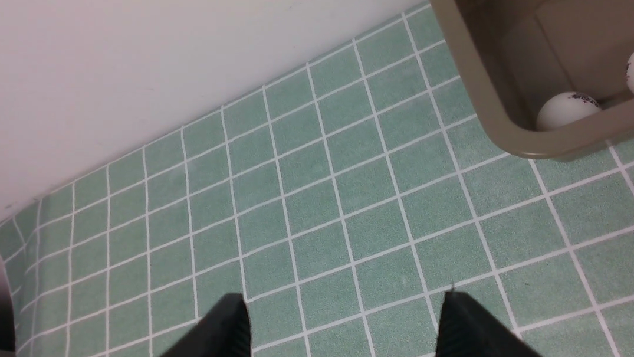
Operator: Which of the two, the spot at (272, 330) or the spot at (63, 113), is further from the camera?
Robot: the spot at (63, 113)
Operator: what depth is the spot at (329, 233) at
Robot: 41.3 centimetres
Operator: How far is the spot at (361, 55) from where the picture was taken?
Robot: 47.0 centimetres
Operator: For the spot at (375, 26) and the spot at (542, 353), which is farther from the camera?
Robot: the spot at (375, 26)
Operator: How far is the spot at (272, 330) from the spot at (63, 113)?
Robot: 28.8 centimetres
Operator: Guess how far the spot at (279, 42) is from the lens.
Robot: 47.8 centimetres
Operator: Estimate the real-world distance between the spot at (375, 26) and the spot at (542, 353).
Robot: 30.1 centimetres
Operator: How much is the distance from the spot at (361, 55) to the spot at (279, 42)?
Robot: 7.4 centimetres
